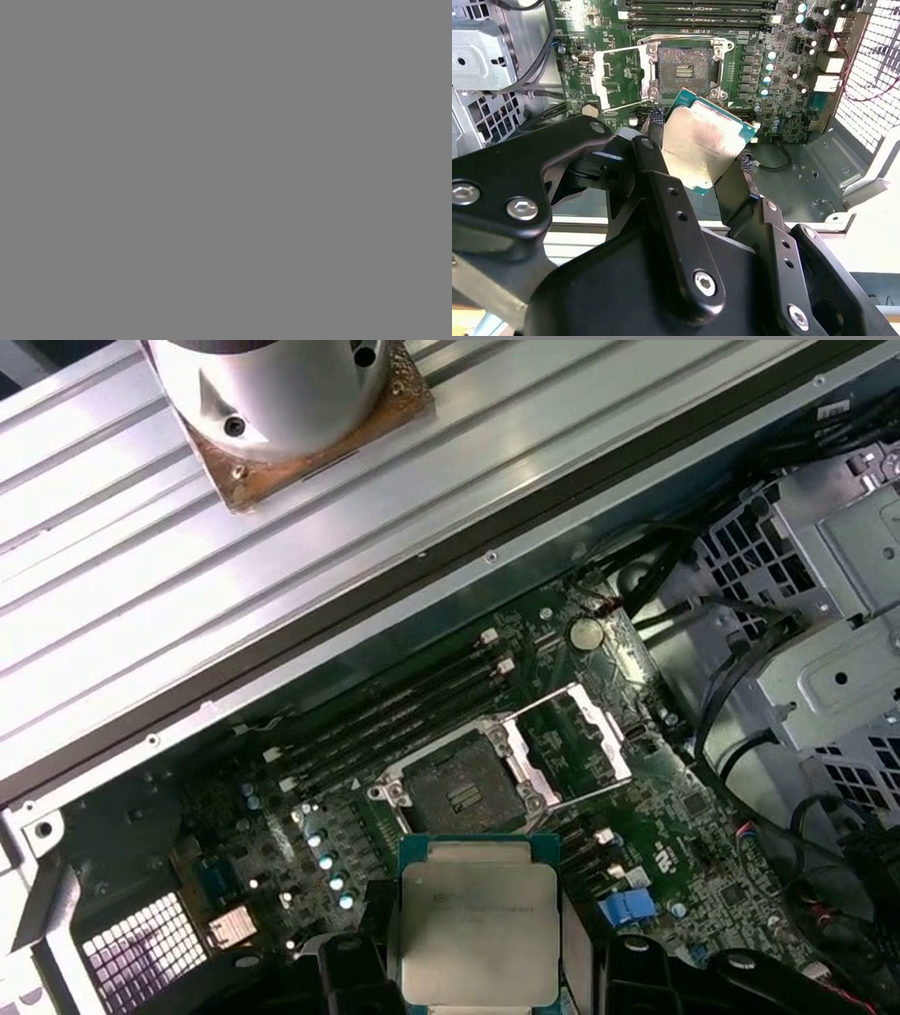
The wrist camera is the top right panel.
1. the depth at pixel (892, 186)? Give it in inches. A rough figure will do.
9 in.
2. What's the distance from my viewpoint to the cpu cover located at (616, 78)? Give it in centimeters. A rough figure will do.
Approximately 32 cm.
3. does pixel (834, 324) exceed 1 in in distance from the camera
yes
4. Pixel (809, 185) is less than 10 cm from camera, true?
no
